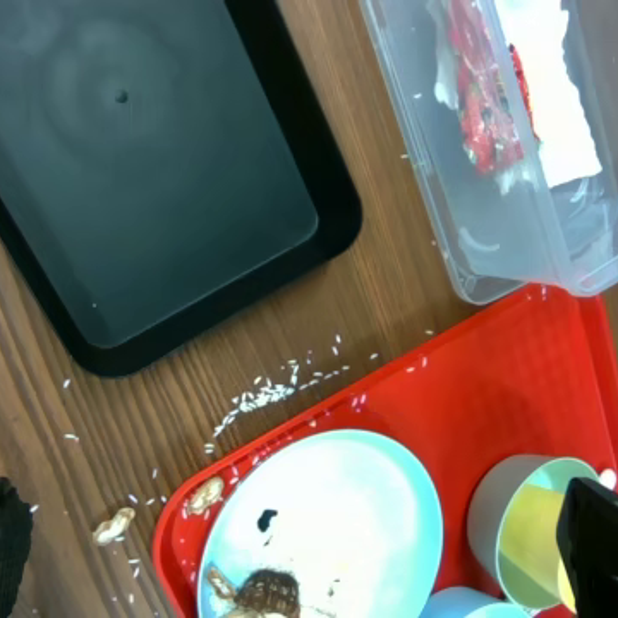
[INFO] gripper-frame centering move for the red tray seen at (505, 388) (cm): 17.2 right, 18.4 down
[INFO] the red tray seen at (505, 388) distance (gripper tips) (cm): 39.8
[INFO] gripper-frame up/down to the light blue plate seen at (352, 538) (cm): 24.6 down
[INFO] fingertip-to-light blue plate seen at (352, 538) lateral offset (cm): 4.2 right
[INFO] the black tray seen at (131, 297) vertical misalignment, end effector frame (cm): 6.5 down
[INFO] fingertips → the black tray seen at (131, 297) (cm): 25.4
